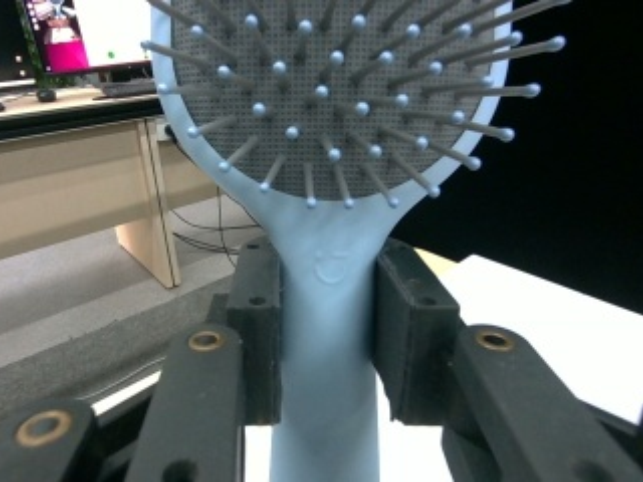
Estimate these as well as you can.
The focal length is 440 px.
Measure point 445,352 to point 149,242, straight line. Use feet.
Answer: 6.0
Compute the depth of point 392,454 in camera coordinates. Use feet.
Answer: 1.0
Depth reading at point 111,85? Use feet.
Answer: 5.2
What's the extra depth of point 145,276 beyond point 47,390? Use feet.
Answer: 1.9
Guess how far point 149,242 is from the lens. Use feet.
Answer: 5.8
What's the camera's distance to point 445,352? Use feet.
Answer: 0.3
